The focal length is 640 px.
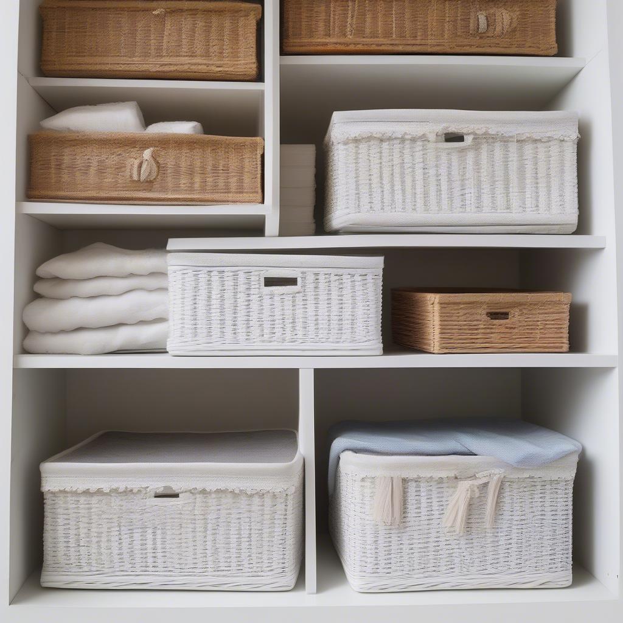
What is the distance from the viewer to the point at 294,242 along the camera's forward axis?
1200 mm

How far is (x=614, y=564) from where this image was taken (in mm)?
1148

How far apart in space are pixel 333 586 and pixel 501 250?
2.99ft

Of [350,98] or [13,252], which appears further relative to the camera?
[350,98]

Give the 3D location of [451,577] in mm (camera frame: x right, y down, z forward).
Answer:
(254, 485, 1162)

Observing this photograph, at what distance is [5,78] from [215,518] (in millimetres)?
875

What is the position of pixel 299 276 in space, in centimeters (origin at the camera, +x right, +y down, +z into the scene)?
(-2, -7, 119)

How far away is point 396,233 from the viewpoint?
4.25ft

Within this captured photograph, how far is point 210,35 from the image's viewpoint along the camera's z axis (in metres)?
1.21

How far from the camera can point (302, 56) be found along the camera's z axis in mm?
1217

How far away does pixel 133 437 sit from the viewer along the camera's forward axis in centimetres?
142

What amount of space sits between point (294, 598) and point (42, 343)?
66 centimetres

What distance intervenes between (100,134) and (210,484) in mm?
667

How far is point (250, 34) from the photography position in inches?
47.6

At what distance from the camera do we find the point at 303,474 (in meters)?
1.21

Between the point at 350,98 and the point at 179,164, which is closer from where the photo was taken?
the point at 179,164

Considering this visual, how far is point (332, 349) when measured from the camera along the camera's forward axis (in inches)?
46.7

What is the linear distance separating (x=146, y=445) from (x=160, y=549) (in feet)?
0.84

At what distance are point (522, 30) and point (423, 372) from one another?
792 mm

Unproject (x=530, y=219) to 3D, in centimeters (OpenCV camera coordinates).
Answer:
(42, -17, 121)
